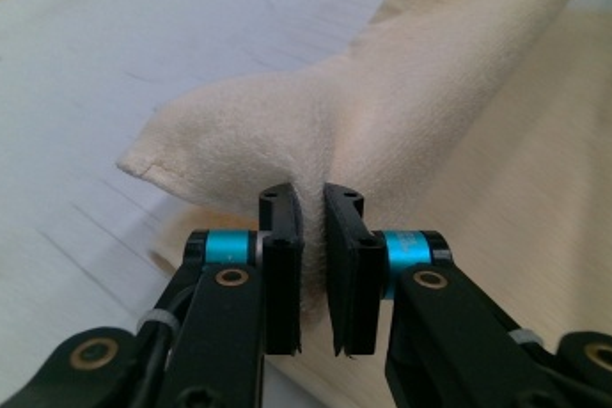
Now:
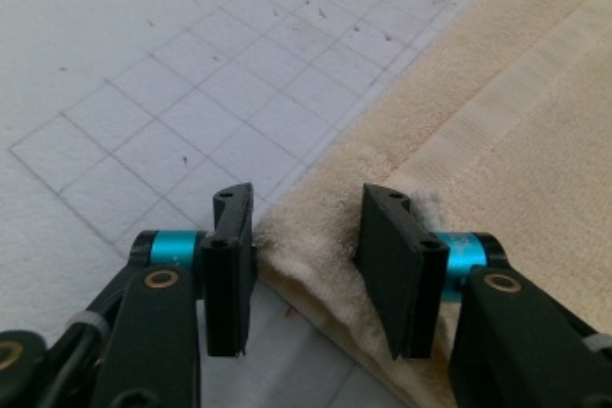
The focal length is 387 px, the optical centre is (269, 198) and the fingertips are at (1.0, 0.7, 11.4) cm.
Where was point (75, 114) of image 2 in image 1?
[82, 205]
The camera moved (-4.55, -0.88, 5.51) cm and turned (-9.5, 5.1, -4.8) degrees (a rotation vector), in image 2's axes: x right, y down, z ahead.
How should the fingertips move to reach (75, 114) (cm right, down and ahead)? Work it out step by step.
Same point in image 1: (82, 205)
Lens distortion: small
Corrected for the turn = (82, 205) rotated by (9.5, -5.1, 4.8) degrees = (37, 121)
Shift in x = 37 - 75 = -38 px
Pixels from centre = 37 - 269 = -232 px
Depth = (focal length × move right - pixels from centre × move ahead) / shift = (387 × (-4.55) - (-232) × 5.51) / (-38) = (-1760.85 - (-1278.32)) / (-38) = -482.53 / (-38) = 12.7 cm
Right of the camera = (x - centre x) × depth / focal length = (75 - 269) × 12.7 / 387 = -6.4 cm
Down from the camera = (y - centre y) × depth / focal length = (114 - 198) × 12.7 / 387 = -2.8 cm
From the fingertips = (right, down, depth) - fingertips = (-6.4, -2.8, 12.7) - (1.0, 0.7, 11.4) = (-7.4, -3.5, 1.3) cm
If I closed now, would that point be between the fingertips? no
